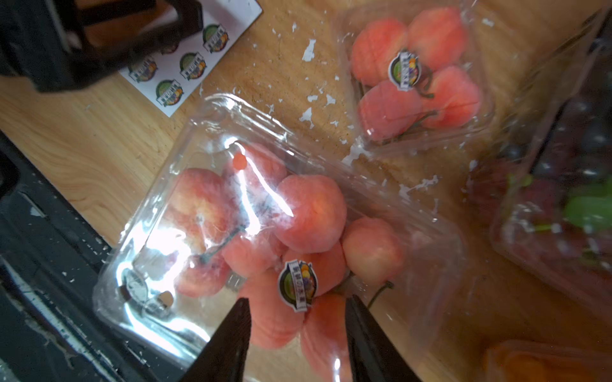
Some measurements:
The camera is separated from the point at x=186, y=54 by 188 millimetres.
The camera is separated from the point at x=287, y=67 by 188 millimetres.
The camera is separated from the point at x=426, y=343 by 173 millimetres.
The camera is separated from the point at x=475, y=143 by 183 millimetres.
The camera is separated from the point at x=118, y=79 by 187 millimetres.
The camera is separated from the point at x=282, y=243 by 121 millimetres.
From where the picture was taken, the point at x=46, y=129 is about 185 millimetres away.
